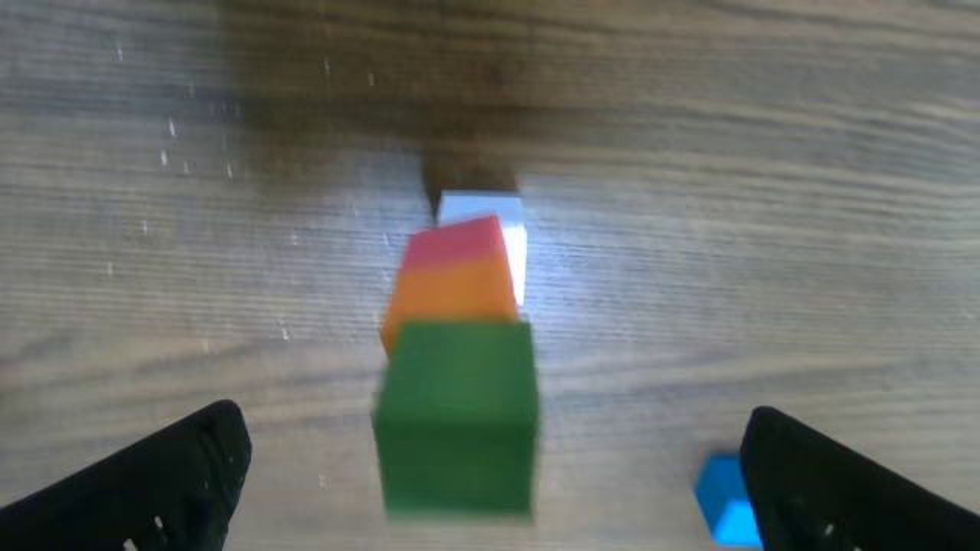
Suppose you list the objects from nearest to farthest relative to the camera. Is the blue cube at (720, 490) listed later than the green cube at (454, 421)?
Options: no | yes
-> yes
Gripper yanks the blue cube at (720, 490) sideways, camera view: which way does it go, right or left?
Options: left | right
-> left
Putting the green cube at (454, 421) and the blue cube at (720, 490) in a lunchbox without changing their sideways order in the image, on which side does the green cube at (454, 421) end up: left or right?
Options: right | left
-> left
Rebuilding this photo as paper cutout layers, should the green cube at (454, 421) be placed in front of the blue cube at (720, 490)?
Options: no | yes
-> yes
